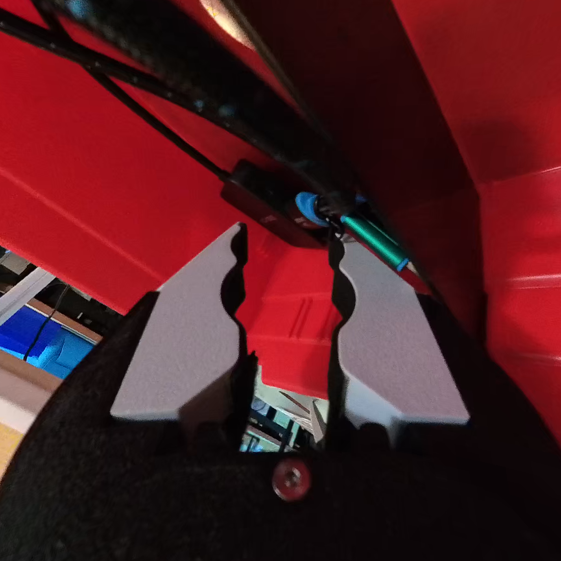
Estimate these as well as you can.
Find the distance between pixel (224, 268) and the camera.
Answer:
About 104 millimetres.
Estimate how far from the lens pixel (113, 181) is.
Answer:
Roughly 160 millimetres.
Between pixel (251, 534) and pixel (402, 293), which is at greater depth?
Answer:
Pixel (402, 293) is farther.
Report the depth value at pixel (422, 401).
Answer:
I'd estimate 66 millimetres.
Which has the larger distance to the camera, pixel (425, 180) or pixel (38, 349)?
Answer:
It would be pixel (38, 349).
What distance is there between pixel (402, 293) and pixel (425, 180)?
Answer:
About 36 millimetres, straight-line.
